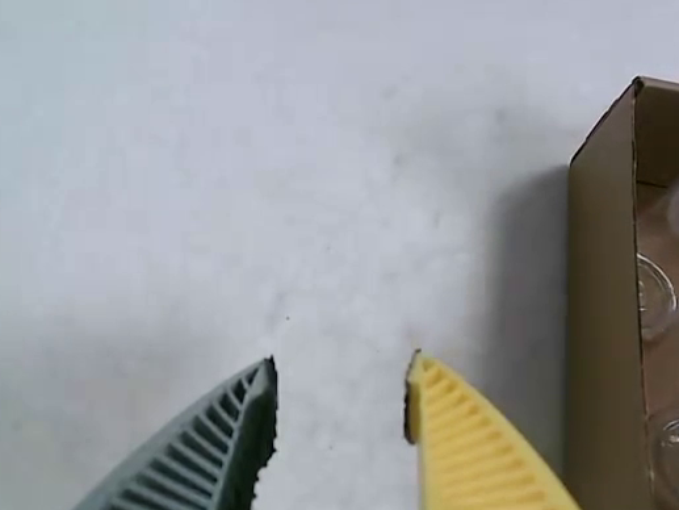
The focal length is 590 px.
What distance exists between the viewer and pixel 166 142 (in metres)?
0.248

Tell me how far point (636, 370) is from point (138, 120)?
8.20 inches

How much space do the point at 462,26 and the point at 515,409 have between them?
194mm

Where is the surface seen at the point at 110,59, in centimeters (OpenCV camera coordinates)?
(-10.2, -8.7, 26.5)

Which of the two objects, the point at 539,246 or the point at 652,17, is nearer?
the point at 539,246

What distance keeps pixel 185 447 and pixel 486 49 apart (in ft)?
0.864

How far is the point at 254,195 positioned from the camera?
0.242m

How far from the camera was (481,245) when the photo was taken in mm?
245

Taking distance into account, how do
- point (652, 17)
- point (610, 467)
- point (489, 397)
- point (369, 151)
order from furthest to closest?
point (652, 17) → point (369, 151) → point (489, 397) → point (610, 467)

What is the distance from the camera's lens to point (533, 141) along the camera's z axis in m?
0.275

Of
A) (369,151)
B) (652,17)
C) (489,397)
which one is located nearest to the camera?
(489,397)

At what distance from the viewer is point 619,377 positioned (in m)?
0.180

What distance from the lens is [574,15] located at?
323 mm

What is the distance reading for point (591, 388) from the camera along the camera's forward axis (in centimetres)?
19.7

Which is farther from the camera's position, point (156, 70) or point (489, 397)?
point (156, 70)

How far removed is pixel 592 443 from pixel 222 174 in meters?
0.168

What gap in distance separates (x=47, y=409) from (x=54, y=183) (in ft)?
0.296

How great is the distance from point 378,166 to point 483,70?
0.270 feet

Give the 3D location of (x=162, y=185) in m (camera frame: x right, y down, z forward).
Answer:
(-0.072, -0.028, 0.238)

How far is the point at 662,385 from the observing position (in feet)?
0.732

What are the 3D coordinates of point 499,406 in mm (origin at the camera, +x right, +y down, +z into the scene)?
(58, 55, 214)

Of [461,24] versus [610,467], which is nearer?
[610,467]

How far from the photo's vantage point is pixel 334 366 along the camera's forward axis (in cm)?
21.1
